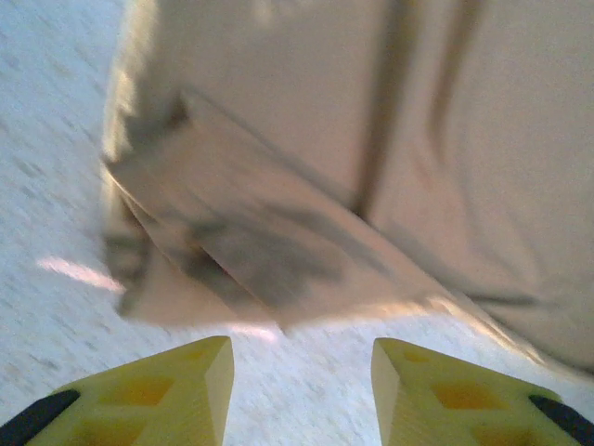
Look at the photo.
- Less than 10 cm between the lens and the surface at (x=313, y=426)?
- No.
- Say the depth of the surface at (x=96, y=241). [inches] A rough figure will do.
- It's roughly 6 in from the lens.
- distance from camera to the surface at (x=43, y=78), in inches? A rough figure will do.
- I'd say 5 in.
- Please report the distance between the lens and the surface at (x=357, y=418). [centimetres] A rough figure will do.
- Estimated at 25 cm.
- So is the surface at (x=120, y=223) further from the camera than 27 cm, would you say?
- No.
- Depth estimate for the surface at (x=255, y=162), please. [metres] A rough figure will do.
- The camera is 0.16 m from the surface at (x=255, y=162).
